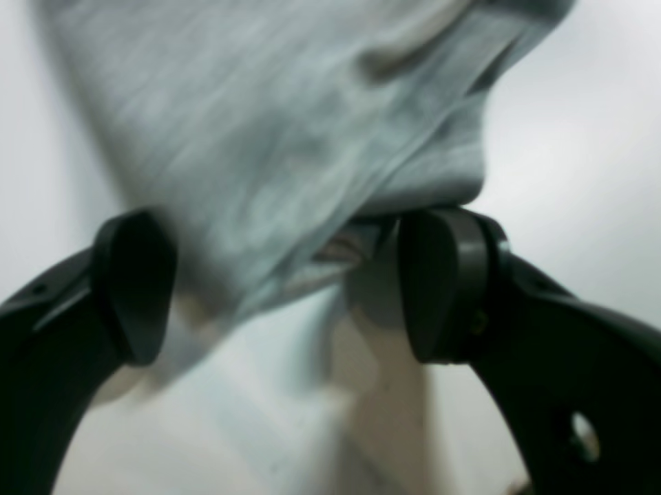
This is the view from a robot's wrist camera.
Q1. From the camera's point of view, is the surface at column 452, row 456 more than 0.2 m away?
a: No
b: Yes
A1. a

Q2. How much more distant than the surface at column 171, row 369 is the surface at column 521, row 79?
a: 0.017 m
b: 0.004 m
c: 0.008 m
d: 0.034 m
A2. d

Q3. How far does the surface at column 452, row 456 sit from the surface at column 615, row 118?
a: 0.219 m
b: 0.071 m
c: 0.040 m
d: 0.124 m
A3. d

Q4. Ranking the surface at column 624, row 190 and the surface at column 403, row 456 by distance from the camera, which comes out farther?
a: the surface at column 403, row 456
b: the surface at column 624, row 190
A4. b

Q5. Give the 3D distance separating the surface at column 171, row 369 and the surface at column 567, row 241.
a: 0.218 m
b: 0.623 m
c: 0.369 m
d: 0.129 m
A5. d

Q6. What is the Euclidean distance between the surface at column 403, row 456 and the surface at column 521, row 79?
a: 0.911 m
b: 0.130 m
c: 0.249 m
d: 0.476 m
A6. b

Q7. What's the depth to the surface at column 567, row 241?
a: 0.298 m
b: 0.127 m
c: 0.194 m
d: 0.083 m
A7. b

